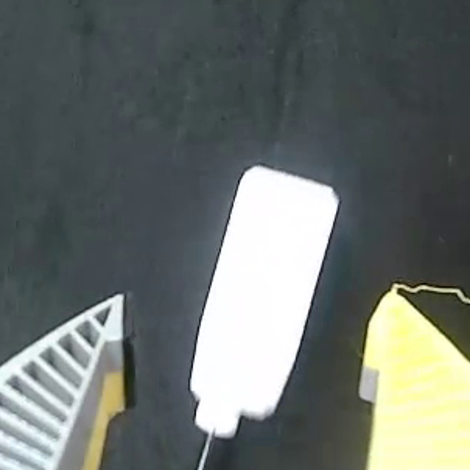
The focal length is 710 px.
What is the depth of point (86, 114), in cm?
18.8
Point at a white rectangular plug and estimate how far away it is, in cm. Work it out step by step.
Pixel: (265, 254)
Edge pixels: (209, 292), (306, 320)
Span in pixels = √((306 - 209)² + (320 - 292)²) = 101 px
Physical span ≈ 2.1 cm
Distance = focal length × physical span / span in pixels = 710 × 2.1 / 101 = 14.8 cm
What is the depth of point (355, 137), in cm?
17.8
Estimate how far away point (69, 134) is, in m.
0.188
